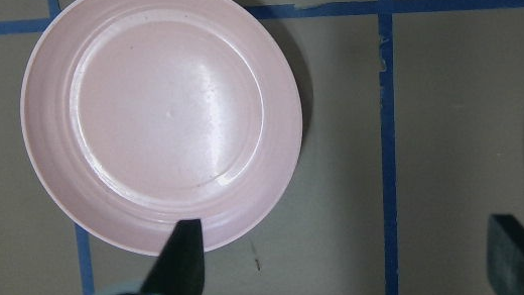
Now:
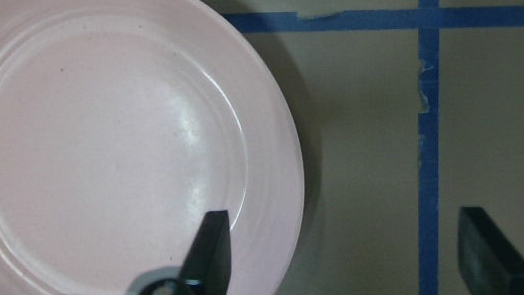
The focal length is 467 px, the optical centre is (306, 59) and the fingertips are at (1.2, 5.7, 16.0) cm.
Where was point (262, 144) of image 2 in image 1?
[273, 96]
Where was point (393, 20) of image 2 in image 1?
[360, 8]
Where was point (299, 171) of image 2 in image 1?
[298, 113]
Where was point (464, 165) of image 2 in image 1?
[413, 108]
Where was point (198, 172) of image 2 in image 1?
[228, 116]
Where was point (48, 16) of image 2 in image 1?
[121, 11]
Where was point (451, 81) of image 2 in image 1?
[402, 50]
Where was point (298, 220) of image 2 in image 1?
[299, 147]
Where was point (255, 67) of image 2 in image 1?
[267, 43]
